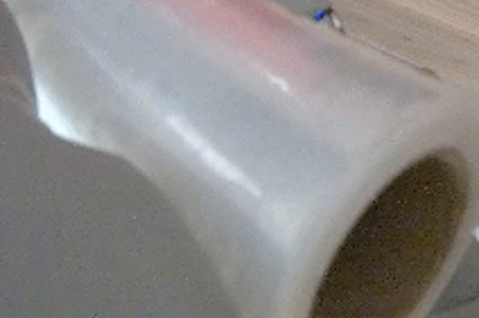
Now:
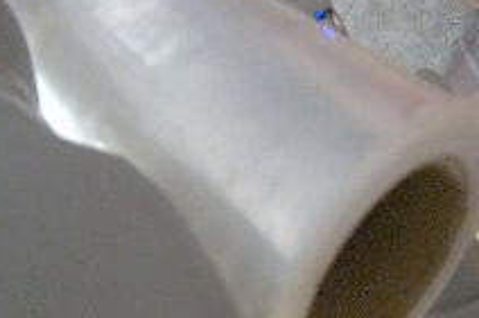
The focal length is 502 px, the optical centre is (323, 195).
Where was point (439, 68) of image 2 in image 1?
hidden
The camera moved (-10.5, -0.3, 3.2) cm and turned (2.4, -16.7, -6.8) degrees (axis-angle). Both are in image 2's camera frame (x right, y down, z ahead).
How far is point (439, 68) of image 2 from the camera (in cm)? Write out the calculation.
Same point in image 1: hidden, so can't triangulate
Depth: about 94.7 cm
